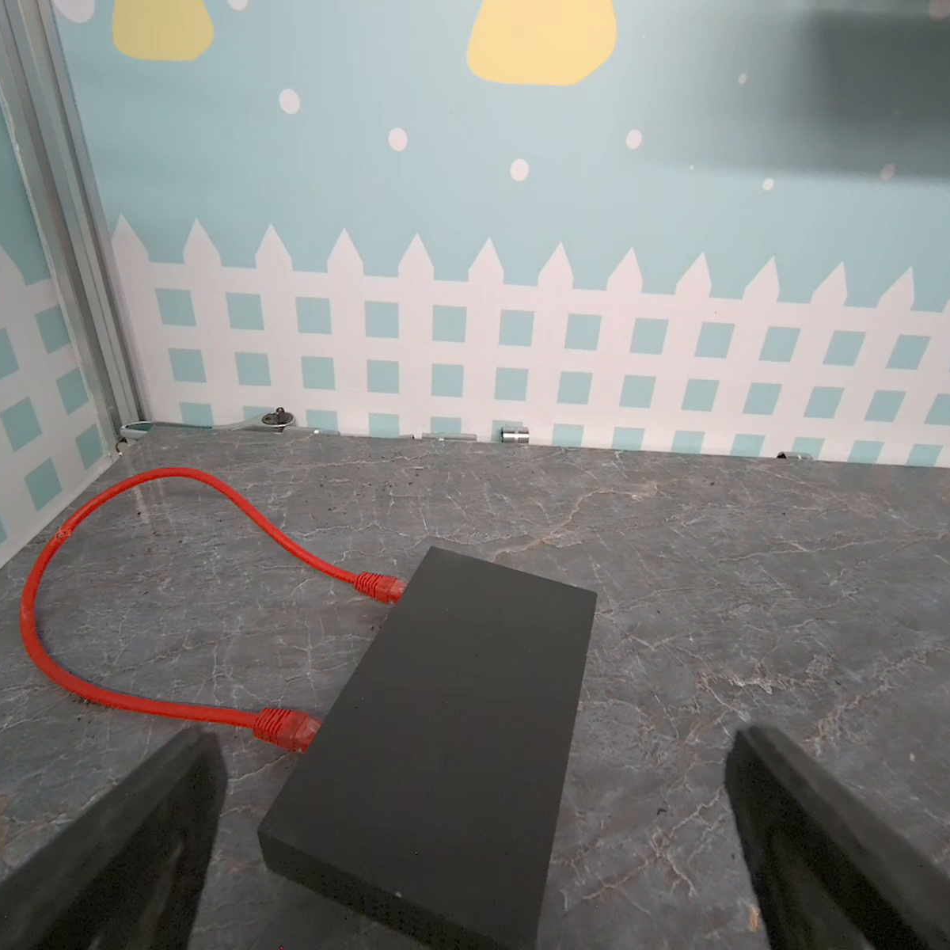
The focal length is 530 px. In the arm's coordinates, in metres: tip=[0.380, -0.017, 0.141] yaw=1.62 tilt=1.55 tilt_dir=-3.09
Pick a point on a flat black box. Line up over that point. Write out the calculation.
Flat black box: pixel (442, 739)
Spot straight below the gripper: below the image
Gap right in the image ≈ -0.005 m
Gap up in the image ≈ 0.080 m
Image right, in the arm's axes = (cos(yaw), sin(yaw)) = (cos(1.62), sin(1.62)) = (-0.049, 0.999)
Image up, in the arm's axes = (-sin(yaw), cos(yaw)) = (-0.999, -0.049)
Move = gap right · image right + gap up · image up = -0.005 · (-0.049, 0.999) + 0.080 · (-0.999, -0.049) = (-0.080, -0.009) m
New position = tip + move = (0.380, -0.017) + (-0.080, -0.009) = (0.300, -0.026) m
Length of the move = √((-0.080)² + (-0.009)²) = 0.081 m
Lined up before moving (within 0.02 m)? 0.081 ≥ 0.02, so no
